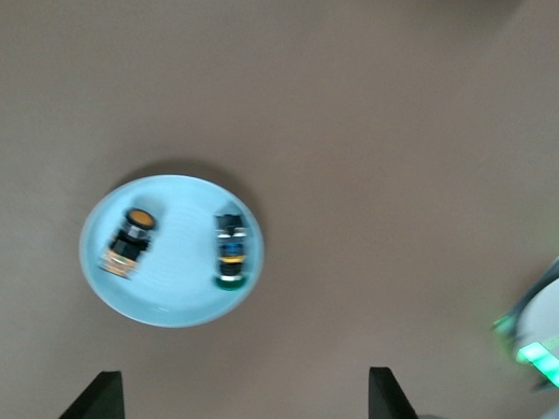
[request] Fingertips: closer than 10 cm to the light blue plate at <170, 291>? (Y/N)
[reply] N
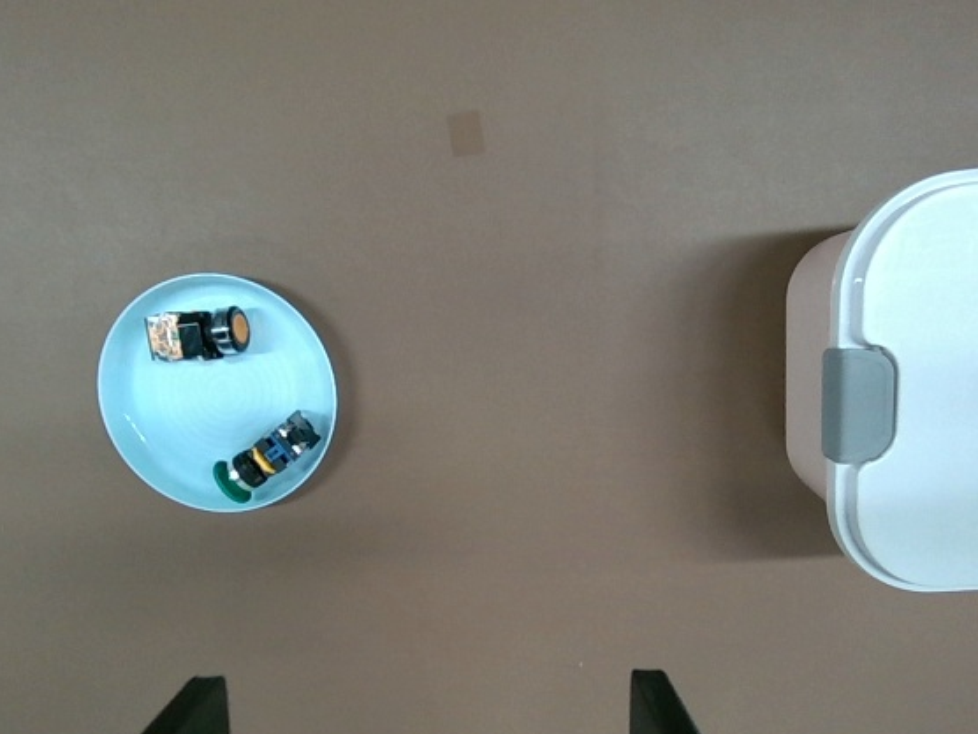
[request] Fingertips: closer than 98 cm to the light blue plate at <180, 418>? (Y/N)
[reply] Y
